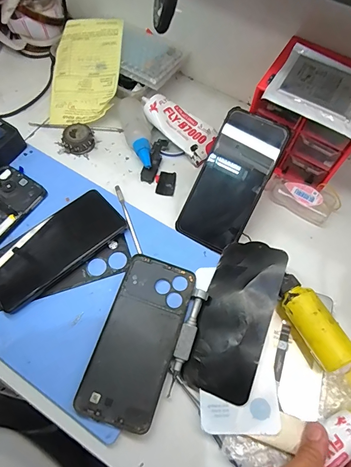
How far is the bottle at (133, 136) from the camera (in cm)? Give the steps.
Edge pixels: (122, 99), (151, 167)
True size across the view ≈ 10.2 cm
Apparent size = √((151 - 122)² + (167 - 99)²) = 74 px
Focal length ≈ 340 px
Depth = focal length · true size / apparent size = 340 · 10.2 / 74 = 46.9 cm
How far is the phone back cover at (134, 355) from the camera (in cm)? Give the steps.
Edge pixels: (163, 261), (109, 424)
True size across the view ≈ 17.9 cm
Apparent size = √((163 - 109)² + (424 - 261)²) = 172 px
Depth = focal length · true size / apparent size = 340 · 17.9 / 172 = 35.4 cm
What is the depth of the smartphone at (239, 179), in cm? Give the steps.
Edge pixels: (262, 118), (201, 245)
True size across the view ≈ 16.7 cm
Apparent size = √((262 - 201)² + (245 - 118)²) = 141 px
Depth = focal length · true size / apparent size = 340 · 16.7 / 141 = 40.3 cm
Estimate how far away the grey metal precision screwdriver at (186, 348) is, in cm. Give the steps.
Edge pixels: (201, 289), (168, 397)
True size across the view ≈ 11.7 cm
Apparent size = √((201 - 168)² + (397 - 289)²) = 113 px
Depth = focal length · true size / apparent size = 340 · 11.7 / 113 = 35.2 cm
